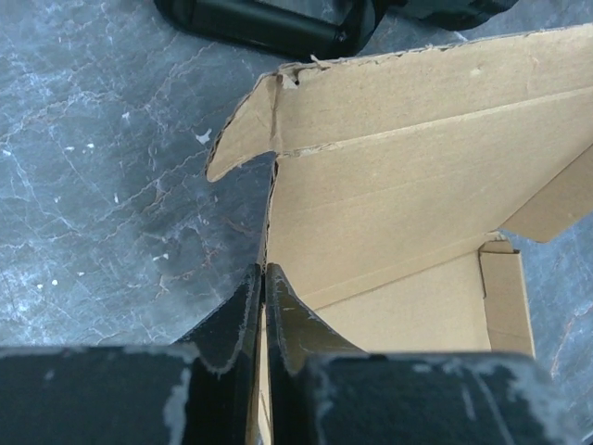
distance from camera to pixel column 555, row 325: 39.1 centimetres
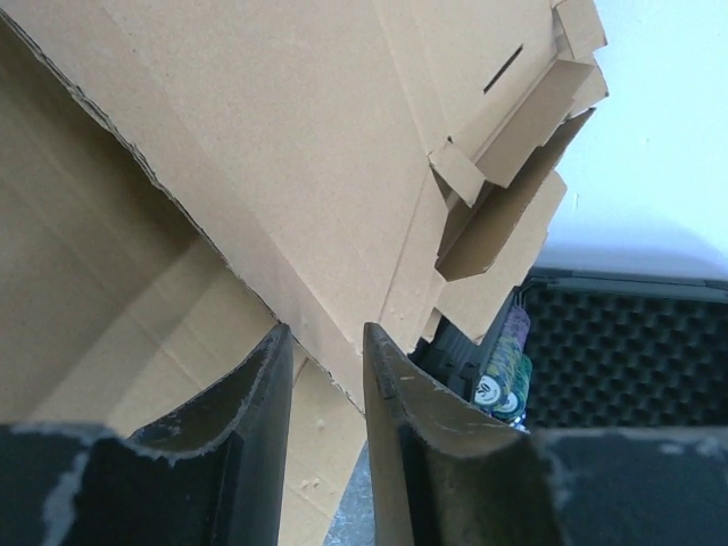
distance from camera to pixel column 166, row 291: 14.9 centimetres
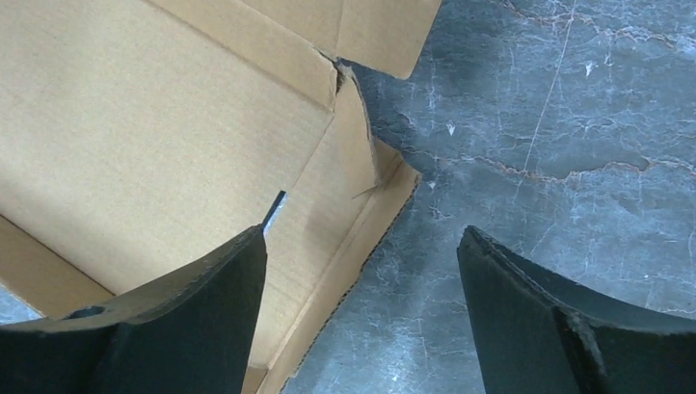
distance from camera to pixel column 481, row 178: 16.8 centimetres
